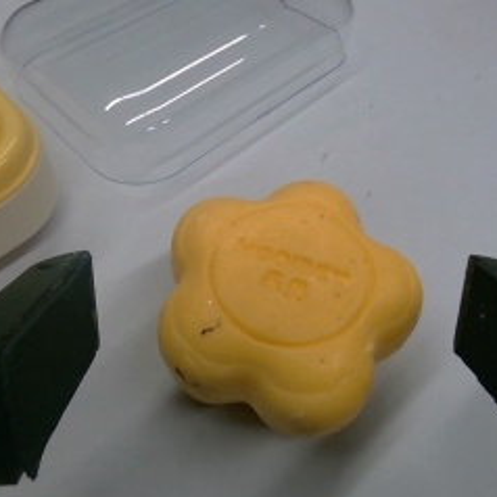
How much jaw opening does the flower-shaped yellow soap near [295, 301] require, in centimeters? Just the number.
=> 5.7
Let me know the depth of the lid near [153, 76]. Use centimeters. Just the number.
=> 19.2
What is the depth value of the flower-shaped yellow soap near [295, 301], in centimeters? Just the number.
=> 10.0
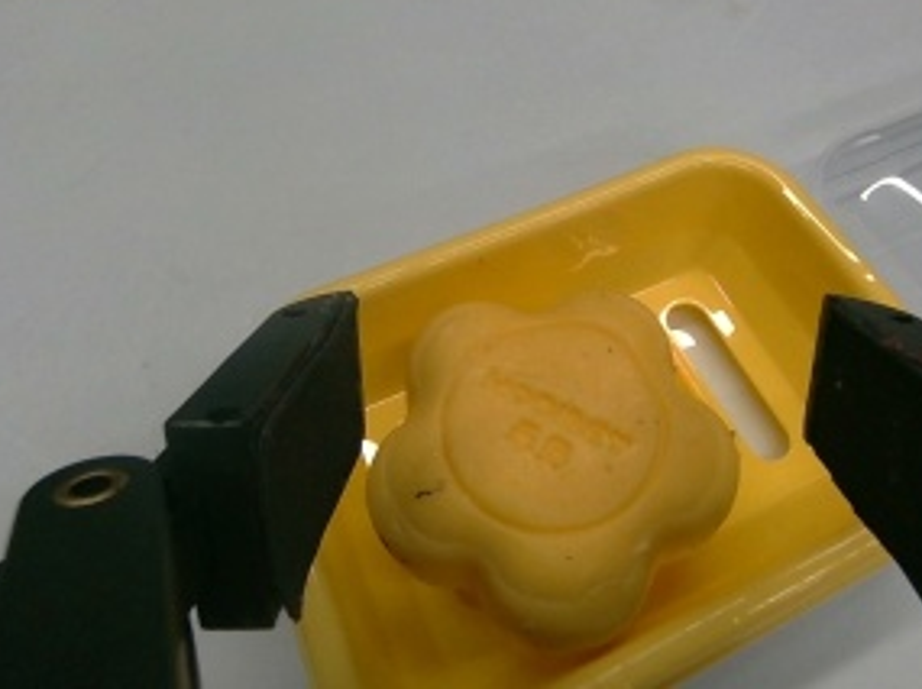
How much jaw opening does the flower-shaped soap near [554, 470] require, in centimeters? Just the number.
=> 5.6
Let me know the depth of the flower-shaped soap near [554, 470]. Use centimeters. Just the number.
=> 11.4
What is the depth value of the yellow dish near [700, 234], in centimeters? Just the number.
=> 17.2
